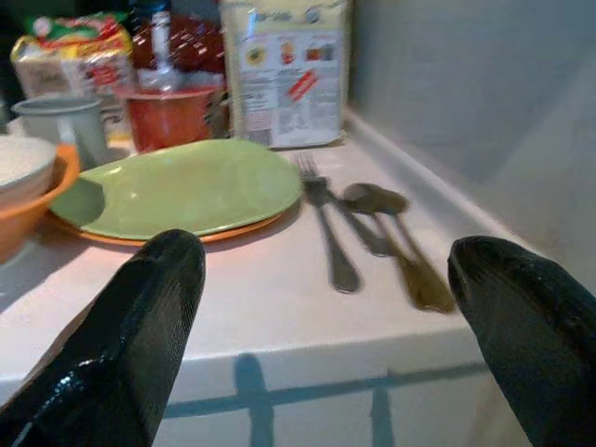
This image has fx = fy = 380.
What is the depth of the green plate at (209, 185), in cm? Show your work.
Physical size ≈ 21.3 cm
Endpoints: (65, 220), (293, 166)
Size in pixels = √((293 - 65)² + (220 - 166)²) = 234 px
Distance from the camera = focal length · physical size / size in pixels = 380 · 21.3 / 234 = 34.6 cm
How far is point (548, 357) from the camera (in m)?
0.066
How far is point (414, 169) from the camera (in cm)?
36.3
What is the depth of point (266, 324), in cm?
22.2
